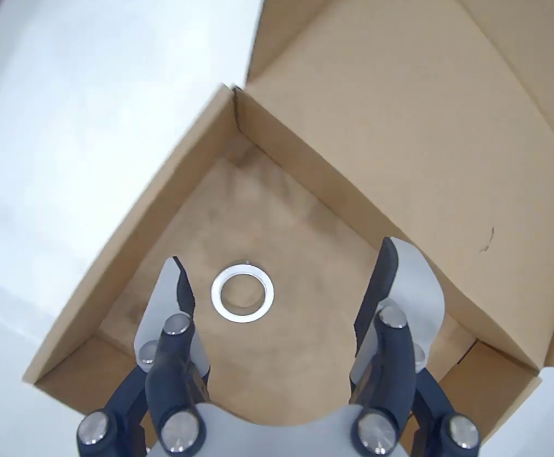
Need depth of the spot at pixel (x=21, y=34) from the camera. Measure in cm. 18.4 centimetres
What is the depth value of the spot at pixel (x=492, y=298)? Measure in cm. 17.6 centimetres
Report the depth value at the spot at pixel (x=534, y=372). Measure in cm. 19.5 centimetres
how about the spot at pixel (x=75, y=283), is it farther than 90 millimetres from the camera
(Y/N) Y
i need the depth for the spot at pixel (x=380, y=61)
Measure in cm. 15.6 centimetres
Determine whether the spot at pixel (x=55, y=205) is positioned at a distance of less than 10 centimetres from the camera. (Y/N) N
